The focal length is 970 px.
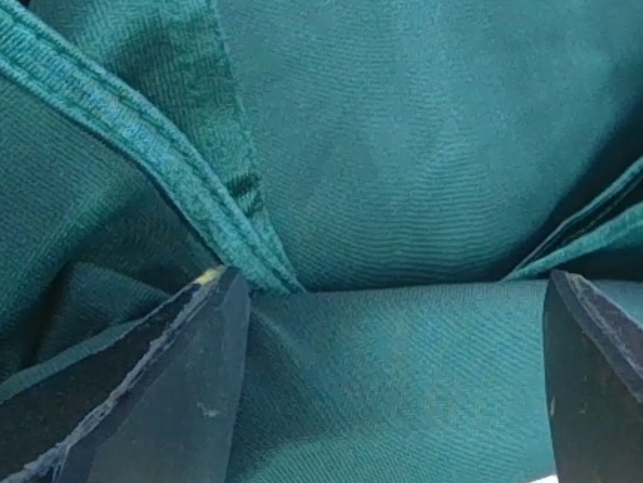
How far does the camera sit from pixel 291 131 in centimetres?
17.3

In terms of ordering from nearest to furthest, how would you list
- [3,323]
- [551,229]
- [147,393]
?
[147,393], [3,323], [551,229]

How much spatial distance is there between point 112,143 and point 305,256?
0.048 m

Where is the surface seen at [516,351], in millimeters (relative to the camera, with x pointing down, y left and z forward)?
(22, -39, 191)

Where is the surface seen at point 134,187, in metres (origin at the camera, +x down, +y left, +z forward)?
(-0.008, 0.028, 0.149)

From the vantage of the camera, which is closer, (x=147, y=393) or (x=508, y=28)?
(x=147, y=393)

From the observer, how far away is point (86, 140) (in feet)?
0.463

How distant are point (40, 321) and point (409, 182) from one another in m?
0.080

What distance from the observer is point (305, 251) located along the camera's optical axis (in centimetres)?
17.9

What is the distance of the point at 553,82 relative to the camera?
22.4cm

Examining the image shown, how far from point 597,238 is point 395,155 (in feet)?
0.219

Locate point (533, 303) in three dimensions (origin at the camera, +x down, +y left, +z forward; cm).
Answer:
(1.3, -4.4, 19.7)

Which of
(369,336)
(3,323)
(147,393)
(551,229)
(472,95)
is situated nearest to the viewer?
(147,393)

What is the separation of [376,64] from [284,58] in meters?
0.022

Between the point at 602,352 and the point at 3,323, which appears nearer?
the point at 602,352

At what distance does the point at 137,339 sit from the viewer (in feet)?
0.377

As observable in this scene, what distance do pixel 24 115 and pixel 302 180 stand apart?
5.6cm

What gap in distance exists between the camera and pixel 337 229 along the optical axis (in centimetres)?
18.3

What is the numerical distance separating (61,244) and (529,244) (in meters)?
0.120

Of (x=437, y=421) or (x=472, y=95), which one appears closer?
(x=437, y=421)

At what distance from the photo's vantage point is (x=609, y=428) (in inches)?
4.08

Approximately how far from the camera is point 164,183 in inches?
5.95

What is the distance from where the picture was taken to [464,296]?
190 millimetres
